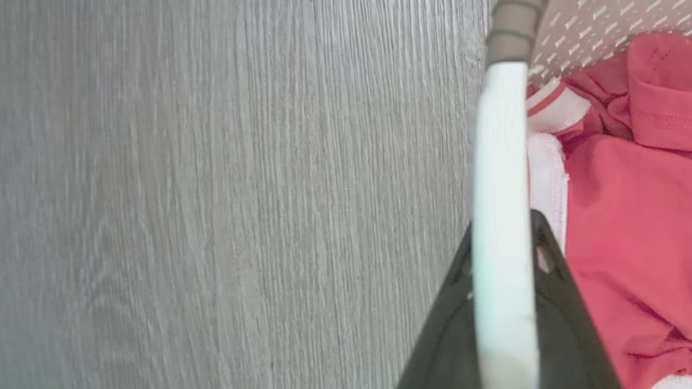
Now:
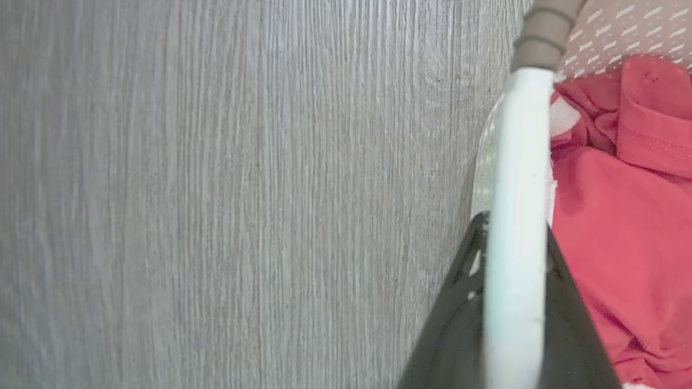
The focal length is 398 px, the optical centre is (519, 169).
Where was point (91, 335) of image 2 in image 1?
[190, 311]
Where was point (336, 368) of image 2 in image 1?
[405, 334]
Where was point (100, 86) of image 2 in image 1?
[183, 89]
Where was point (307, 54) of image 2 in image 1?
[358, 45]
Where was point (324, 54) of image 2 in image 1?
[373, 44]
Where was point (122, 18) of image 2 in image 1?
[196, 28]
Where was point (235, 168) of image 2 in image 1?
[304, 154]
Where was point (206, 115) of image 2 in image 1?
[275, 108]
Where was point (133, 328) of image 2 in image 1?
[226, 303]
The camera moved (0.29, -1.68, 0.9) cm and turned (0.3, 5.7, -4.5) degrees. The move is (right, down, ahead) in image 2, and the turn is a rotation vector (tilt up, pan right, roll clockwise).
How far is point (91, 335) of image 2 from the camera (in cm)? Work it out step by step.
Match in image 1: (190, 311)
Lens distortion: too large to triangulate
Estimated depth ≈ 17.7 cm
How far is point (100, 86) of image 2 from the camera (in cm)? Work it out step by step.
Match in image 1: (183, 89)
Lens distortion: too large to triangulate
Estimated depth ≈ 17.9 cm
